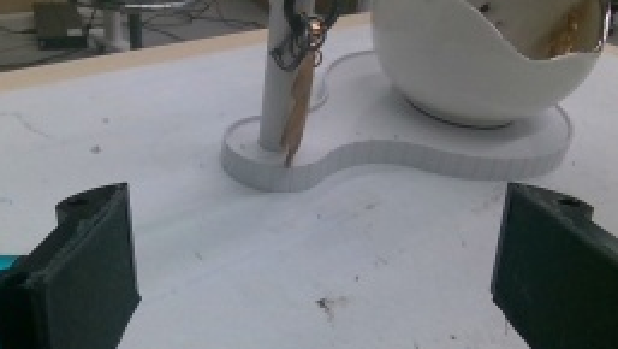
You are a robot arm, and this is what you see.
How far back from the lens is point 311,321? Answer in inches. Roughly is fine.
8 in

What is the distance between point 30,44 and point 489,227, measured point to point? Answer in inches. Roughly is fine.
82 in

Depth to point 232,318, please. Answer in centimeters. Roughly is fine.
20 cm

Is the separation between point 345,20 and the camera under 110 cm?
yes

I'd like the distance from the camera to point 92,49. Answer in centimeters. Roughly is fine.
196 cm

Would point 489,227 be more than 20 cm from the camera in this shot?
yes

